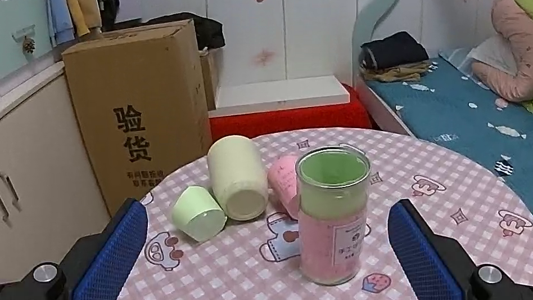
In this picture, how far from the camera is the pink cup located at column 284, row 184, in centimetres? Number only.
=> 42.7
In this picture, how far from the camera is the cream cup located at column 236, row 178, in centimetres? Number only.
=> 42.0
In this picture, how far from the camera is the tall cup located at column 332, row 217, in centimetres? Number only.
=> 28.9
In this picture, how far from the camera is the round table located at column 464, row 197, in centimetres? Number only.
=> 42.1
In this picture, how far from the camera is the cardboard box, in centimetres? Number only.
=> 113.3
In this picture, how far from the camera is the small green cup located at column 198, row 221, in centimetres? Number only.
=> 38.9
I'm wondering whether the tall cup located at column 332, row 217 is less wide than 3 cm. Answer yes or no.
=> no
